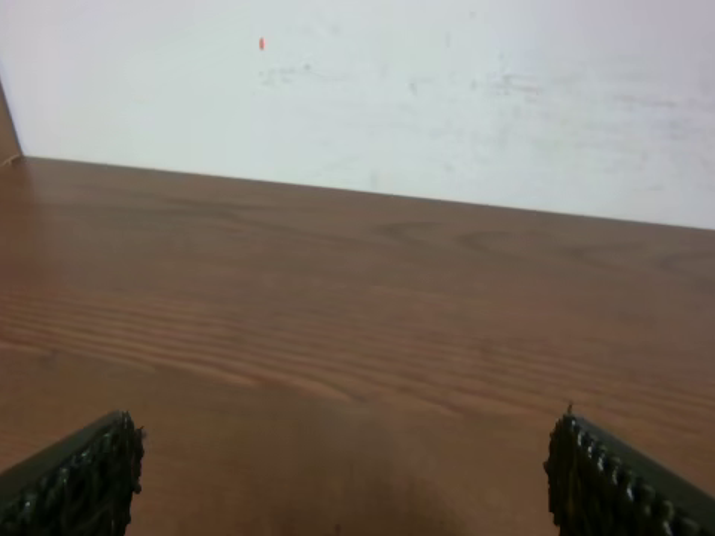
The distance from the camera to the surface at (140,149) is 62 cm.
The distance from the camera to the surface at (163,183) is 60 cm.
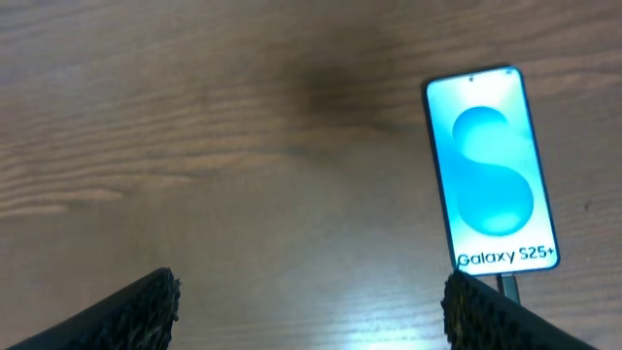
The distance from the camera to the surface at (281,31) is 29 cm.
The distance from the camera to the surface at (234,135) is 28 cm.
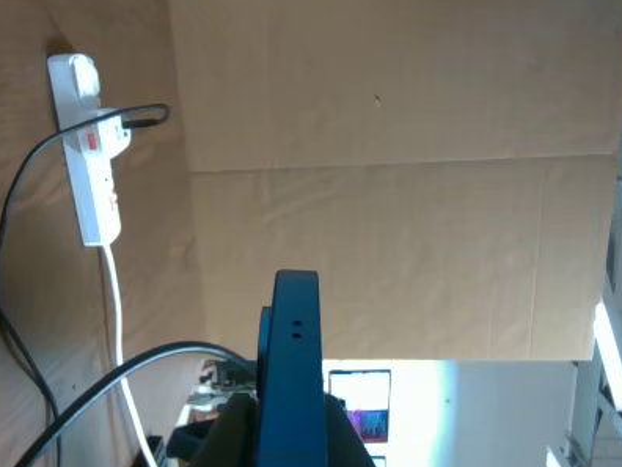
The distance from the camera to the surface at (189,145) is 95 cm.
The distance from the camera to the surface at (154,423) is 76 cm.
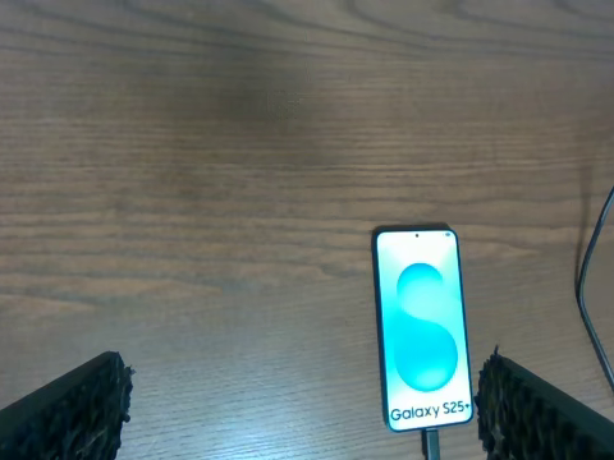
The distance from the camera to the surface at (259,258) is 32 cm.
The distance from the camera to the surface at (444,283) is 34 cm.
